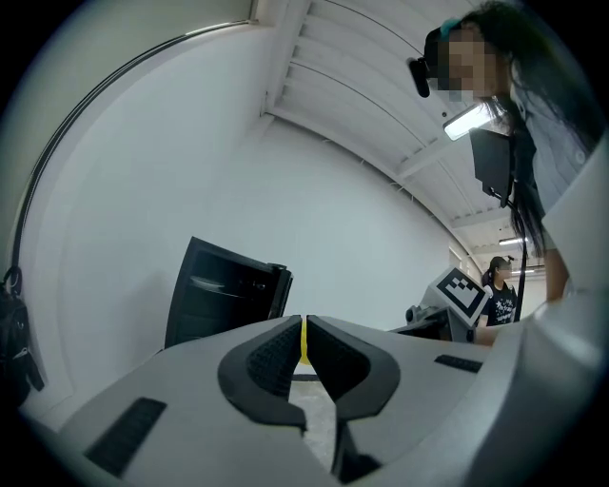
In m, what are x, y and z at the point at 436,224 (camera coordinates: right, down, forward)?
(2.672, -0.399, 2.327)

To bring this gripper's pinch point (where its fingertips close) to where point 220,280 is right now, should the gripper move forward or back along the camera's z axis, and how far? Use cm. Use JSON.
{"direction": "forward", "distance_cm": 51.3}

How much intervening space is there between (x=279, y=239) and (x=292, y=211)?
0.30m

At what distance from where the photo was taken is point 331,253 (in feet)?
4.73

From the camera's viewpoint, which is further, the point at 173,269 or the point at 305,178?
the point at 305,178

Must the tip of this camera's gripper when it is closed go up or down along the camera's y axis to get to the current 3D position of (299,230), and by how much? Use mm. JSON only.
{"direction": "up", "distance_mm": 176}

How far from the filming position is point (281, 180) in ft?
4.49

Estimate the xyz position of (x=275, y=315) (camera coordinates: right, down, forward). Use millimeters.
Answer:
(-126, 302, 560)

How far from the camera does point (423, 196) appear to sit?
2.05 metres

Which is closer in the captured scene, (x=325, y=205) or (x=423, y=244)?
(x=325, y=205)

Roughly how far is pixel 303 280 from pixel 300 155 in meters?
1.36

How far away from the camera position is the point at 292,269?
4.221 ft

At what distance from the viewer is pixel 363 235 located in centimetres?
161.2

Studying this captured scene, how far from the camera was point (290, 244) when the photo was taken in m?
1.31

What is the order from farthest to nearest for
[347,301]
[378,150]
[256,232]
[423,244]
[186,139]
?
[423,244], [378,150], [347,301], [256,232], [186,139]

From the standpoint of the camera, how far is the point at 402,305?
5.572 feet

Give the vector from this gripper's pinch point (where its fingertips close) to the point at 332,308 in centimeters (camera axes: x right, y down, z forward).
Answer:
(26.6, 60.6, 125.4)

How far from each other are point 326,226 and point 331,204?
26.5 cm

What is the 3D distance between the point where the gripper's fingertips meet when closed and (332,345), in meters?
0.04

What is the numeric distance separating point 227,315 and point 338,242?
118.2 cm

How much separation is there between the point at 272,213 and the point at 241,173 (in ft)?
1.66

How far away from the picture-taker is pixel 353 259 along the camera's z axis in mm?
1521

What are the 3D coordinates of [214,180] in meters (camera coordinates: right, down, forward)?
(-0.809, -0.565, 1.097)

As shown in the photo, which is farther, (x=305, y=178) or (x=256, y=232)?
(x=305, y=178)

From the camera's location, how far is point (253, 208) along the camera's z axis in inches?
48.64

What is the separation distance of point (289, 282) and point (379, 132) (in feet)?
6.70

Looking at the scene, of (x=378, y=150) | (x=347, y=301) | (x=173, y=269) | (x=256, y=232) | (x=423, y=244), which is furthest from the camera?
(x=423, y=244)
